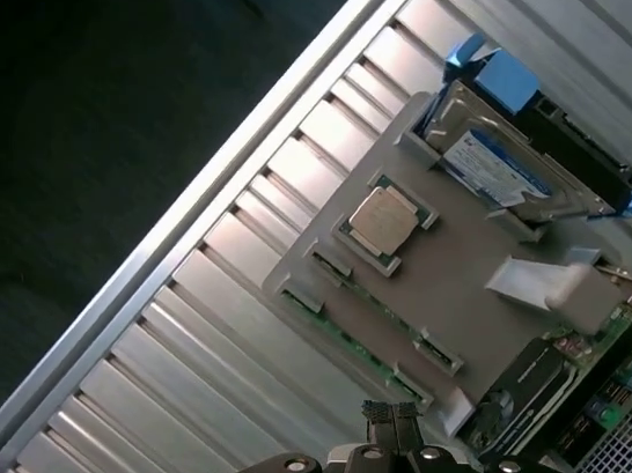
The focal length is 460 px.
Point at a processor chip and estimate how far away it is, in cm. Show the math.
Pixel: (383, 220)
Edges: (363, 245), (404, 197)
Apparent span = √((404 - 363)² + (245 - 197)²) = 63 px
True span ≈ 4.9 cm
Distance = focal length × true span / apparent span = 460 × 4.9 / 63 = 35.8 cm
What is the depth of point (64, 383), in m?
0.37
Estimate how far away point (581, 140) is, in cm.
21.8
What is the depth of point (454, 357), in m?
0.35
